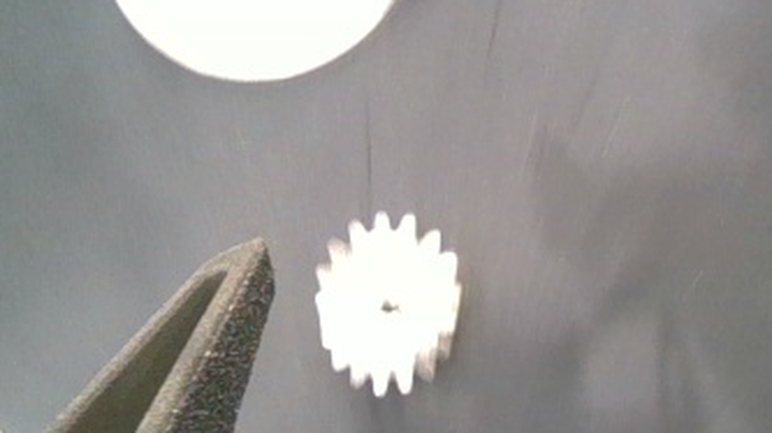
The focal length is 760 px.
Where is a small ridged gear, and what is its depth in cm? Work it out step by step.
Pixel: (388, 276)
Endpoints: (388, 216), (388, 387)
Size in the image = 387 - 216 = 171 px
Physical size ≈ 6.6 cm
Depth = focal length × physical size / size in the image = 760 × 6.6 / 171 = 29.3 cm
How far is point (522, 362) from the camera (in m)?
0.29
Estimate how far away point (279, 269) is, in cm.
29.6
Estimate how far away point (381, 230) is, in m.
0.29
